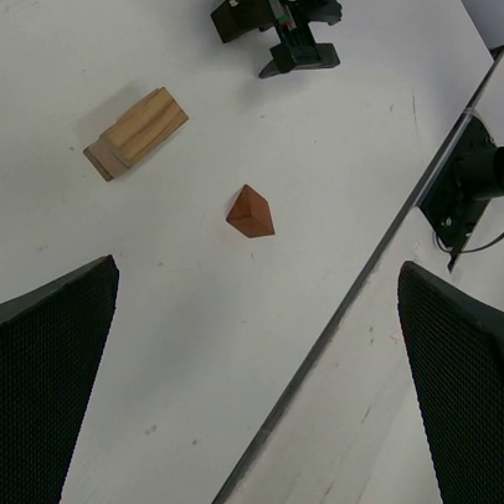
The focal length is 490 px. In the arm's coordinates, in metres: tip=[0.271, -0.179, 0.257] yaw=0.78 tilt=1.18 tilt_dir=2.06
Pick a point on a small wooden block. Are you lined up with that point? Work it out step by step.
Small wooden block: at (248, 217)
Going straight down, the gripper lands at: (71, 290)
Offset right in the picture ≈ 0.130 m
Offset up in the picture ≈ 0.063 m
Picture right, in the arm's axes = (cos(yaw), sin(yaw)) = (cos(0.78), sin(0.78)) = (0.711, 0.703)
Picture up, in the arm's axes = (-sin(yaw), cos(yaw)) = (-0.703, 0.711)
Move = offset right · picture right + offset up · picture up = 0.130 · (0.711, 0.703) + 0.063 · (-0.703, 0.711) = (0.048, 0.136) m
Target = tip + move = (0.271, -0.179) + (0.048, 0.136) = (0.319, -0.043) m
Distance to move = √(0.048² + 0.136²) = 0.144 m
Lined up (within 0.02 m)? 0.144 ≥ 0.02, so no
